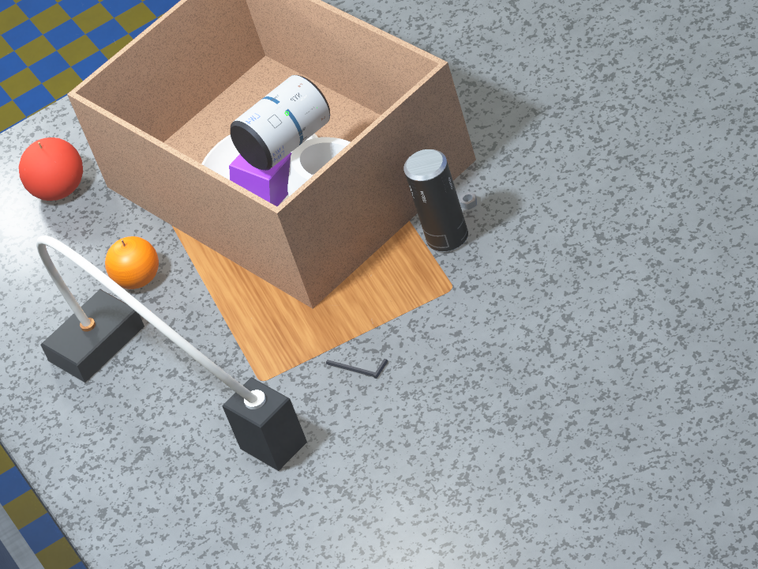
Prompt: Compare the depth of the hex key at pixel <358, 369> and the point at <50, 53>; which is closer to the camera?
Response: the hex key at pixel <358, 369>

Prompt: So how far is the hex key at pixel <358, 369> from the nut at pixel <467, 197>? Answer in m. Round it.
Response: roughly 0.3 meters

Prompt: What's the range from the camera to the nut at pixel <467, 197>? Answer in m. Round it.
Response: roughly 3.3 meters

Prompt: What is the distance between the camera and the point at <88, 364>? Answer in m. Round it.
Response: roughly 3.3 meters

